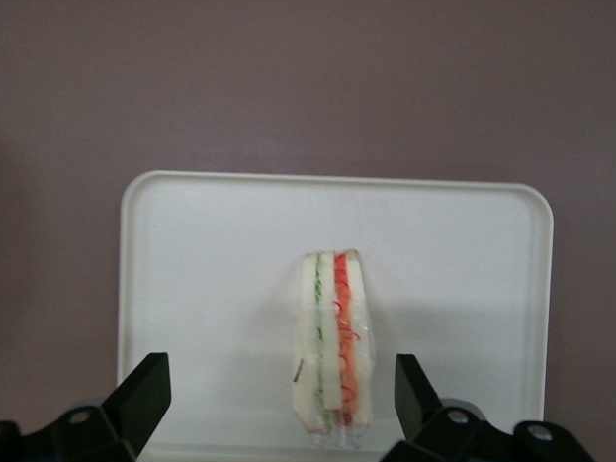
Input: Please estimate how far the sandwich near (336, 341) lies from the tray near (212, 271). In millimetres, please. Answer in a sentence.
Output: It comes to 127 millimetres.
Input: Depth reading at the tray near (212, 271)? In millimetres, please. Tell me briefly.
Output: Roughly 344 millimetres.
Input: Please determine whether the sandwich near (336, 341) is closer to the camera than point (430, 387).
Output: No.
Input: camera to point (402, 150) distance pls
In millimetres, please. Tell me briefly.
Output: Estimated at 341 millimetres.
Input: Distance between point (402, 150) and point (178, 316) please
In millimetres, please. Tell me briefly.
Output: Just about 250 millimetres.
